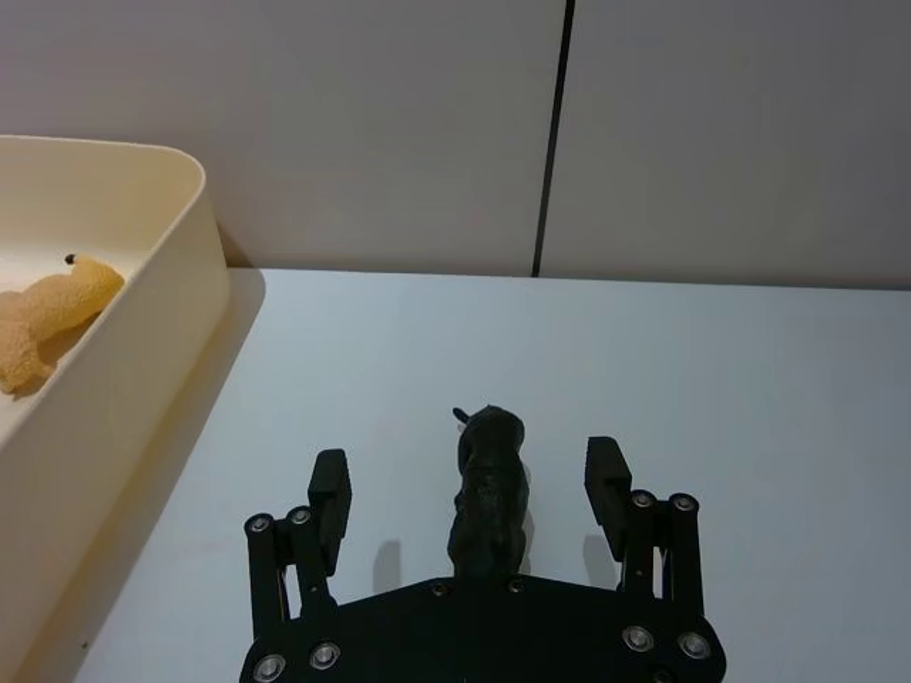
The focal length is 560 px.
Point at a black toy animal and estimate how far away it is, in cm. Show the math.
Pixel: (493, 491)
Edge pixels: (459, 491), (528, 495)
Size in the image = sqrt((528 - 459)^2 + (495 - 491)^2) = 69 px
True size ≈ 2.4 cm
Distance from the camera = focal length * true size / size in the image = 560 * 2.4 / 69 = 19.5 cm
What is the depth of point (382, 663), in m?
0.10
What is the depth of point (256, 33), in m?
0.27
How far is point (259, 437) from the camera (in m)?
0.26
